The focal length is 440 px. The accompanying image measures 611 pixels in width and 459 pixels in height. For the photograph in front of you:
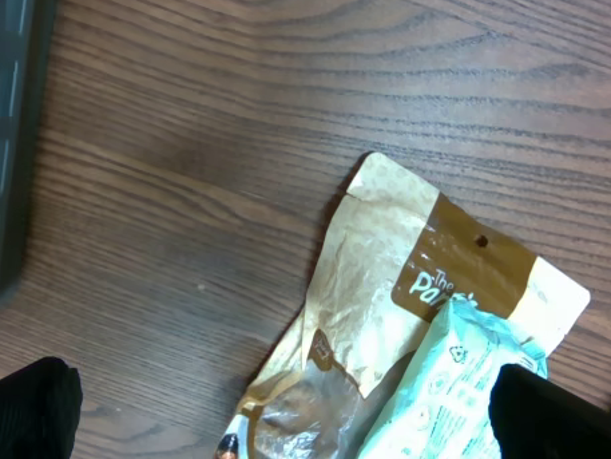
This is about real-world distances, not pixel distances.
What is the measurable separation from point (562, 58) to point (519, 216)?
0.08 m

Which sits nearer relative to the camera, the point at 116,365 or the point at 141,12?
the point at 141,12

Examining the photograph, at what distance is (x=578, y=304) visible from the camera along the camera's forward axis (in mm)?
257

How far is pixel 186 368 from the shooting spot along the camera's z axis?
268mm

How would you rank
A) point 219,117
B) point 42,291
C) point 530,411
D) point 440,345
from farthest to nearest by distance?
1. point 42,291
2. point 219,117
3. point 440,345
4. point 530,411

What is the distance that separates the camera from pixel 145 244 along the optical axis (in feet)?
0.82

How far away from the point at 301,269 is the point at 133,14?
16.6 centimetres

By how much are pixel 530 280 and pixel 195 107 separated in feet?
0.68

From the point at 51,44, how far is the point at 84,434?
24.2 centimetres

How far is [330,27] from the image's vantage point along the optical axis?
0.23 meters

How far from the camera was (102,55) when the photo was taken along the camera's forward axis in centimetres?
22.7

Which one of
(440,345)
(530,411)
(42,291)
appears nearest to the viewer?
(530,411)

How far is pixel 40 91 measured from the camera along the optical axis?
225mm

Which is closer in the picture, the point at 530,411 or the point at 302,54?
the point at 530,411

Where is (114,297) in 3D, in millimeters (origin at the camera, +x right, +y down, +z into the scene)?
(-116, 42, 257)

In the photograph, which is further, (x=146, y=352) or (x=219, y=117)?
(x=146, y=352)

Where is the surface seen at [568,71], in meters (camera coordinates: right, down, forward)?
(0.136, -0.081, 0.231)

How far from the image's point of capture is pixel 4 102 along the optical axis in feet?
0.59

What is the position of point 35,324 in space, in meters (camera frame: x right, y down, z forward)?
(-0.170, 0.060, 0.261)

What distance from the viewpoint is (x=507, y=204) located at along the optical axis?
0.807ft

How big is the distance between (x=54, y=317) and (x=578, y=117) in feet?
1.06

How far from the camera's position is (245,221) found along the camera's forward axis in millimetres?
247

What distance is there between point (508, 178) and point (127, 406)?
26.9cm
